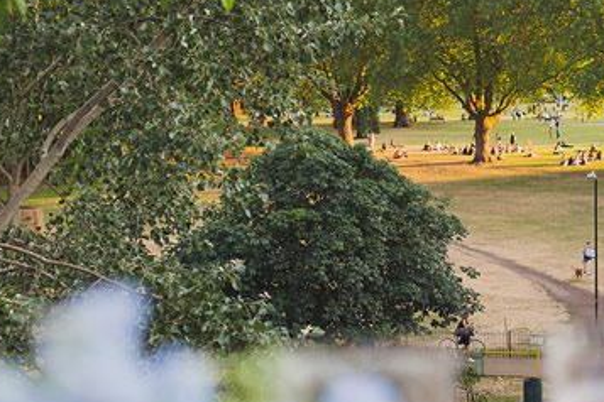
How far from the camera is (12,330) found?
7.95m

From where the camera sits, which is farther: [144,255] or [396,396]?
[144,255]

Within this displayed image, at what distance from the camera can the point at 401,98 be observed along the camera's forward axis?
57666 millimetres

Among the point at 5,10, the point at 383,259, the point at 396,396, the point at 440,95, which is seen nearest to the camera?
the point at 396,396

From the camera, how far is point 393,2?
150 ft

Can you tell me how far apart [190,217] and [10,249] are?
5.58ft

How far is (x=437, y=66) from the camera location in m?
55.4

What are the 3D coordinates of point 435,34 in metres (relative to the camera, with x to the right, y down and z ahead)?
(6.39, -7.96, 54.41)

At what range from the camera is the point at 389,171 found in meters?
23.9

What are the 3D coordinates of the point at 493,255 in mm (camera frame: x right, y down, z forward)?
(6479, 1863, 38328)

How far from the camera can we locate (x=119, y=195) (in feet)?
35.7

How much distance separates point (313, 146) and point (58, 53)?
43.3 ft

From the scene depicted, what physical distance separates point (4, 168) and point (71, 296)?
169cm

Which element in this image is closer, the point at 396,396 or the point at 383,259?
the point at 396,396

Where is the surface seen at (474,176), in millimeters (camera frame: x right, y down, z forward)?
(8898, -1264, 58436)

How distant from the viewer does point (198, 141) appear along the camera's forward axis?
32.9 ft

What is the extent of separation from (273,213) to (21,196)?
507 inches

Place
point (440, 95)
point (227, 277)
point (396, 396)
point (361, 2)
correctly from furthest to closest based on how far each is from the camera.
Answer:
point (440, 95) > point (361, 2) > point (227, 277) > point (396, 396)

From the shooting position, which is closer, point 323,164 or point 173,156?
point 173,156

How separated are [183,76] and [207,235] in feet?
41.0

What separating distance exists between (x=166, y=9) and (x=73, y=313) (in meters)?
7.68

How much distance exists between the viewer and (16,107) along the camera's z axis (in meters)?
9.92

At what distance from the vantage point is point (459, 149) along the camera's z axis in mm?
74300
